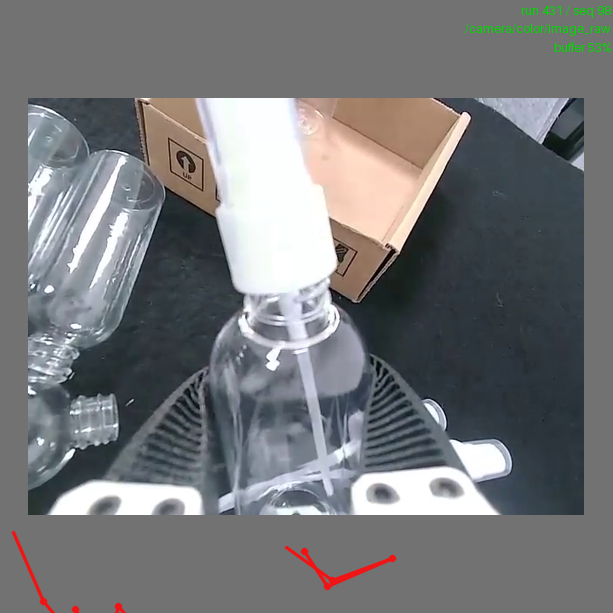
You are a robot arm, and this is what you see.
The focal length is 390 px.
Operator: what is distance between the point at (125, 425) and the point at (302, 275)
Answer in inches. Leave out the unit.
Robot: 5.0
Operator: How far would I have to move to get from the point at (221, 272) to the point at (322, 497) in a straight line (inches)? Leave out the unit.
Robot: 5.6
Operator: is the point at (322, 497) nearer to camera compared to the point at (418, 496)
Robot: no
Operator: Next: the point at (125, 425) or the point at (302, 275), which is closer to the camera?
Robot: point at (302, 275)
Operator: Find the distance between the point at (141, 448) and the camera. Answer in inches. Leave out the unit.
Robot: 3.5
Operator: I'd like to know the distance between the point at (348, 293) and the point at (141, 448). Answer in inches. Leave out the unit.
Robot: 6.2
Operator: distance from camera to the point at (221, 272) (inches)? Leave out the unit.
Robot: 8.6
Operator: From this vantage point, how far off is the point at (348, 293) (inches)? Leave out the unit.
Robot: 9.0
